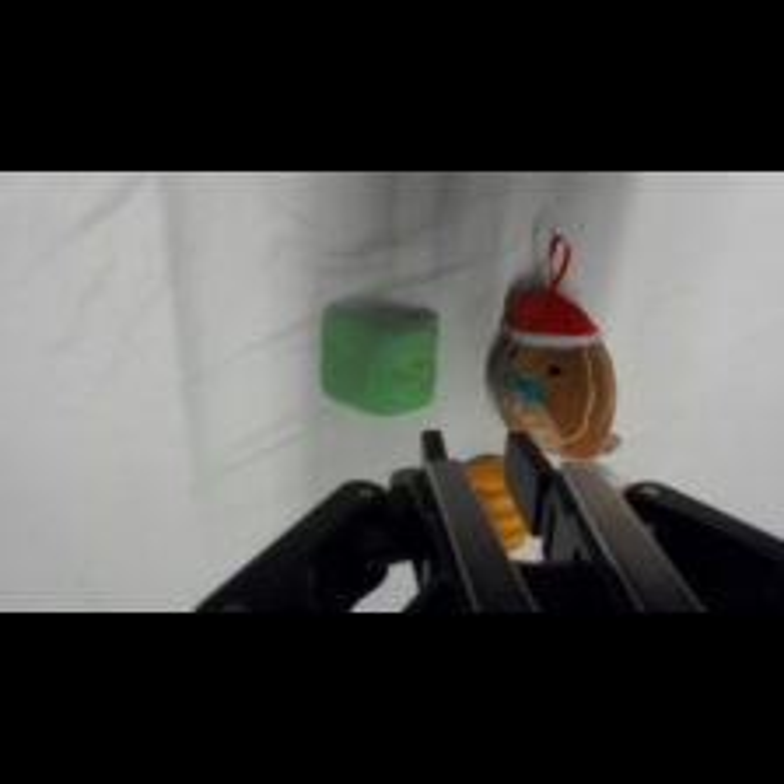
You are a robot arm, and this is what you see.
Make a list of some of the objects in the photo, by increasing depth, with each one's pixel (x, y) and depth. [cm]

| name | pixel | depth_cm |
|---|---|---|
| gingerbread plush ornament | [554, 379] | 31.6 |
| green cube | [376, 362] | 34.7 |

